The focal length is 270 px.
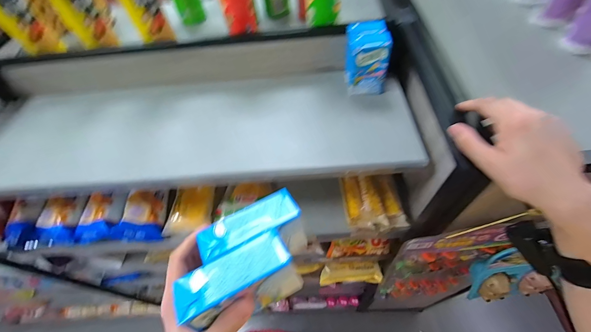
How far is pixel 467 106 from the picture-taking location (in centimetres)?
34.8

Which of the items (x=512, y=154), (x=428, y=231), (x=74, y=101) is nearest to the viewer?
(x=512, y=154)

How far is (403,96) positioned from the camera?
0.536 m

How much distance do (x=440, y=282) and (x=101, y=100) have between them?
979 millimetres

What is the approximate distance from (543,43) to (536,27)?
0.036 meters

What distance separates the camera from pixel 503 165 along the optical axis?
0.948 feet

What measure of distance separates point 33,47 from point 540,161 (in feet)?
3.017

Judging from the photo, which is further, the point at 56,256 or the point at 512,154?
the point at 56,256

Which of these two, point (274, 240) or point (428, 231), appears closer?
point (274, 240)

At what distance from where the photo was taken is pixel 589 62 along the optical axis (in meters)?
0.463

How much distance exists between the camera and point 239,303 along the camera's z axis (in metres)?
0.246

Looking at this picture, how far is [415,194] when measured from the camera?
1.952 ft

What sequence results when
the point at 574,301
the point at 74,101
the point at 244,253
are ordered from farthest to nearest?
the point at 74,101 > the point at 574,301 > the point at 244,253

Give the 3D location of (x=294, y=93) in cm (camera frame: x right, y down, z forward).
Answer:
(-0.3, -17.6, 64.8)

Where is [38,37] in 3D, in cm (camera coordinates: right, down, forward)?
(-56.0, -28.0, 58.3)

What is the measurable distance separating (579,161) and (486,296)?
1.338 feet

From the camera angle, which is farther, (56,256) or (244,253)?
(56,256)

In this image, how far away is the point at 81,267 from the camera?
0.770 metres

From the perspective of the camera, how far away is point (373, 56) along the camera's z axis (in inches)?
19.12

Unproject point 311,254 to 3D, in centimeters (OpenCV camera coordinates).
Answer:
(4.3, 23.4, 71.0)

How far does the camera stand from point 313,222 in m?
0.584

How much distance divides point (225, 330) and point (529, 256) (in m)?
0.388

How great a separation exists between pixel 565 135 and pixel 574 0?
386 millimetres
